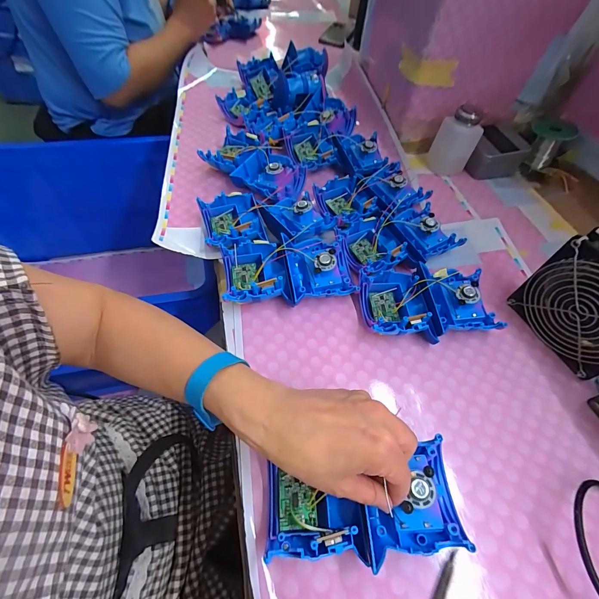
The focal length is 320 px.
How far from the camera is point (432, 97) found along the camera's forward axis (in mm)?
529

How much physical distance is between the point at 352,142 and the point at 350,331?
350 mm

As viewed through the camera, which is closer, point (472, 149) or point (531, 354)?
point (531, 354)

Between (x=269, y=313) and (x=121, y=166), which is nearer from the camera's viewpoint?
(x=269, y=313)

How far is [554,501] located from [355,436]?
0.23 m

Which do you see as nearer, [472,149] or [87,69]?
[472,149]

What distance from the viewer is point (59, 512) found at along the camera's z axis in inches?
7.49

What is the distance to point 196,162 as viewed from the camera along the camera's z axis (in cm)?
53.3

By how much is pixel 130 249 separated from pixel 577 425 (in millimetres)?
1081

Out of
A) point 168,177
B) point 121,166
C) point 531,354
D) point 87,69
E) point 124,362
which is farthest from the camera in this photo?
point 121,166

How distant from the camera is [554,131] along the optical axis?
552mm

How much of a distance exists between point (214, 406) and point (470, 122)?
1.841 feet

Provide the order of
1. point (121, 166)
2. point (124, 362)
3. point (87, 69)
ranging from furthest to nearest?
point (121, 166), point (87, 69), point (124, 362)

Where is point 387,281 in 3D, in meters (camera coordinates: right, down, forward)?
(0.107, -0.022, 0.385)

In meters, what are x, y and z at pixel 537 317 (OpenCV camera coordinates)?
(0.286, 0.021, 0.380)

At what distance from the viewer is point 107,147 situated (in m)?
0.73

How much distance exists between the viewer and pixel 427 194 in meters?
0.47

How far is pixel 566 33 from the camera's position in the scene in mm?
482

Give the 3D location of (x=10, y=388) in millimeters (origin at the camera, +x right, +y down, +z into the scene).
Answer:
(-164, 50, 179)

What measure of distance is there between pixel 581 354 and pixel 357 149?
42.8 cm

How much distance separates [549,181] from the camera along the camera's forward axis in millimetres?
564

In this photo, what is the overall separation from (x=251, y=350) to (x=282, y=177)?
27.5 cm

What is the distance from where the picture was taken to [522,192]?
21.75 inches
